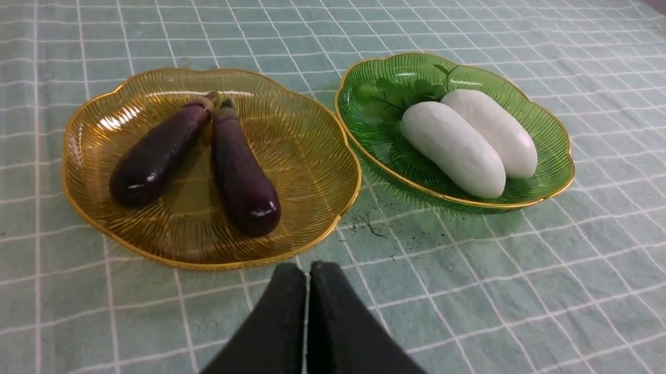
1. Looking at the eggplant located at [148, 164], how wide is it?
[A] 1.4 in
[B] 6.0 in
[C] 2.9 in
[A] 1.4 in
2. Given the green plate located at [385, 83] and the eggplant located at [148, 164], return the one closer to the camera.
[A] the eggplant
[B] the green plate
[A] the eggplant
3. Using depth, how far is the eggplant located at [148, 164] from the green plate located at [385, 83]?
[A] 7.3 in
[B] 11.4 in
[B] 11.4 in
